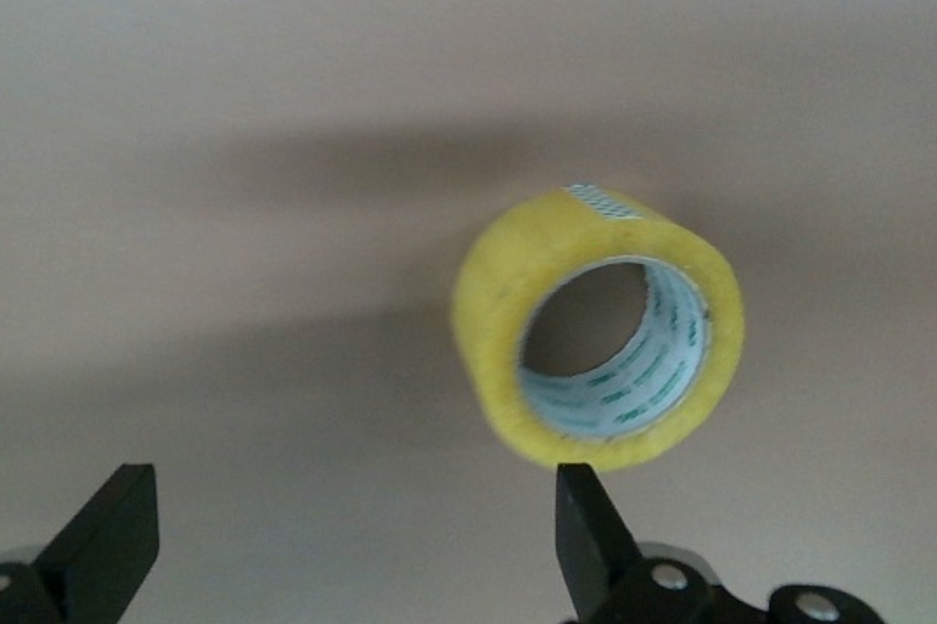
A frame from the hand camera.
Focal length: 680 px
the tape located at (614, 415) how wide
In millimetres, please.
106
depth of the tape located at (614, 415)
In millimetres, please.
281
